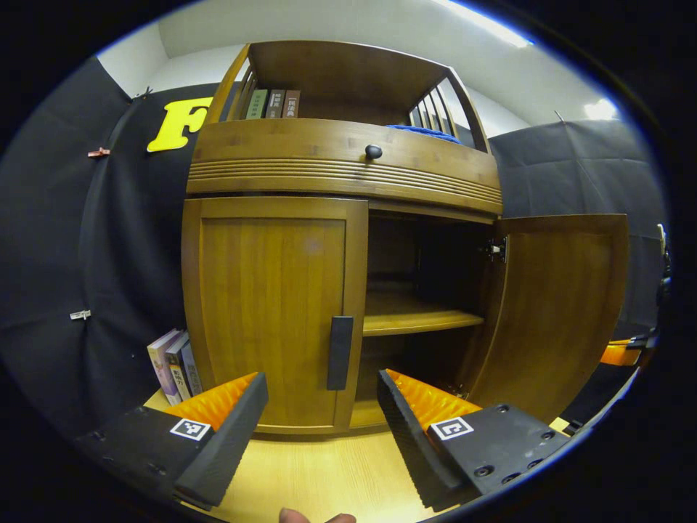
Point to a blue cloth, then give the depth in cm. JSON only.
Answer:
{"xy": [425, 131], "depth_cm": 41.7}

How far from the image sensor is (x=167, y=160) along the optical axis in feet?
1.912

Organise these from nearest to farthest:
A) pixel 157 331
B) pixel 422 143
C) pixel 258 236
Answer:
pixel 258 236, pixel 422 143, pixel 157 331

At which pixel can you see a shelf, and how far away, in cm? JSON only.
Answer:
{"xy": [417, 319], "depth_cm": 43.7}

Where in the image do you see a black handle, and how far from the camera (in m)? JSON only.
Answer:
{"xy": [339, 353], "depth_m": 0.324}

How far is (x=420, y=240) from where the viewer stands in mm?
734

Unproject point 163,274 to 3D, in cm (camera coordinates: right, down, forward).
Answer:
(-63.4, 4.7, 61.7)

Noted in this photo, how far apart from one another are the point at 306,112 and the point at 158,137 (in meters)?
0.599

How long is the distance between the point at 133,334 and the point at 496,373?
1.161 meters

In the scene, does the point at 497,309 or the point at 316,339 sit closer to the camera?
the point at 316,339

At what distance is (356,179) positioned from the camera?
13.03 inches

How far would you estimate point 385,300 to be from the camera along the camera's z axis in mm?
591

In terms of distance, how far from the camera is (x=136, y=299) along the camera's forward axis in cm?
57.8

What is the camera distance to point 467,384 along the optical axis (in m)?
0.420

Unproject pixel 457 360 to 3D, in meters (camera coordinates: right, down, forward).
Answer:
(0.278, 0.272, 0.481)

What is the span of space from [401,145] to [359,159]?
0.087 metres

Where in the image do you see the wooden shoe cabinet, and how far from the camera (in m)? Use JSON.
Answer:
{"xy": [337, 156], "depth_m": 0.325}

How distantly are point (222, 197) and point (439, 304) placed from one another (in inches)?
21.32

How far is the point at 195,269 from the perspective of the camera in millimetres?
286

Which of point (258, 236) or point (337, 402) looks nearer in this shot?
point (258, 236)

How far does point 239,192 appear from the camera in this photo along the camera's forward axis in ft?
0.981

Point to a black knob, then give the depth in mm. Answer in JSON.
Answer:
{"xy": [372, 152], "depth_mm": 314}
